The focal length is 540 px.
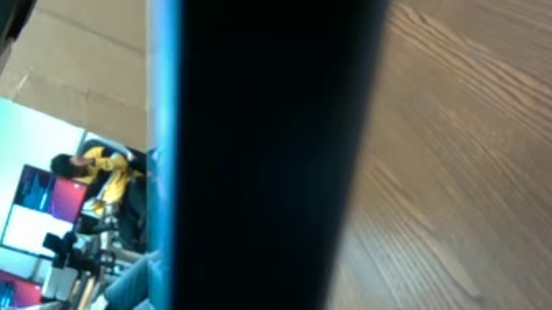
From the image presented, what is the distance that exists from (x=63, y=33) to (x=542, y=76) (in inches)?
25.87

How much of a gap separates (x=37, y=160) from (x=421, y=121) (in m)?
3.577

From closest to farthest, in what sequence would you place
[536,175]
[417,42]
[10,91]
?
[536,175] < [417,42] < [10,91]

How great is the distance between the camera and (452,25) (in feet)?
2.116

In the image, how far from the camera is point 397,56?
0.726 metres

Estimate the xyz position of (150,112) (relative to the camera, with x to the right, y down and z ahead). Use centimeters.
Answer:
(-20.4, -6.7, 85.6)

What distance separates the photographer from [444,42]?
0.645m

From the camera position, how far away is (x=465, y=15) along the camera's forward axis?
62.9 cm

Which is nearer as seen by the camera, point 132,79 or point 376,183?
point 376,183

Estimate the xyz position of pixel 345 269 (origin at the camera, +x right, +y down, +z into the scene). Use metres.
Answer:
(0.081, 0.138, 0.645)

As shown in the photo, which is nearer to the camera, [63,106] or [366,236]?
[366,236]

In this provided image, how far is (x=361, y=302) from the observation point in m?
0.595

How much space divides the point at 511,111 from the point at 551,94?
0.039 m

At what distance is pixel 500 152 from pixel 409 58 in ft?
0.762

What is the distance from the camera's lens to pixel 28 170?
3202 millimetres

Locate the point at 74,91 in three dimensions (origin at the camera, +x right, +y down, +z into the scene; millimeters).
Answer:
(-320, -101, 827)

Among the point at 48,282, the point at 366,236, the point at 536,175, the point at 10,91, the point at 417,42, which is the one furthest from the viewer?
the point at 48,282

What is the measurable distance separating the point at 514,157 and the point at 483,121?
6.1cm

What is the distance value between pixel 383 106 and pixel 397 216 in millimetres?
173

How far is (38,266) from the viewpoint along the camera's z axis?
9.200 ft

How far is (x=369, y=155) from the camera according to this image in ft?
2.287

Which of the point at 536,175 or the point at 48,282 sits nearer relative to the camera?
the point at 536,175

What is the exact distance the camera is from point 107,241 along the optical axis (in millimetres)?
2644
